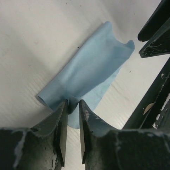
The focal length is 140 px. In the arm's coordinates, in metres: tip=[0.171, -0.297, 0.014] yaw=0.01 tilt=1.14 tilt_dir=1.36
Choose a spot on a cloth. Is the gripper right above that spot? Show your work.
Cloth: pixel (90, 70)
Where the gripper would land: (71, 102)
Gap right in the image ≈ 0.027 m
Gap up in the image ≈ 0.041 m
Image right, in the arm's axes = (cos(yaw), sin(yaw)) = (cos(0.01), sin(0.01)) = (1.000, 0.010)
Image up, in the arm's axes = (-sin(yaw), cos(yaw)) = (-0.010, 1.000)
Move = gap right × image right + gap up × image up = 0.027 × (1.000, 0.010) + 0.041 × (-0.010, 1.000) = (0.027, 0.041) m
New position = tip + move = (0.171, -0.297) + (0.027, 0.041) = (0.198, -0.256) m
Distance to move = √(0.027² + 0.041²) = 0.049 m
Lined up (within 0.02 m)? 0.049 ≥ 0.02, so no
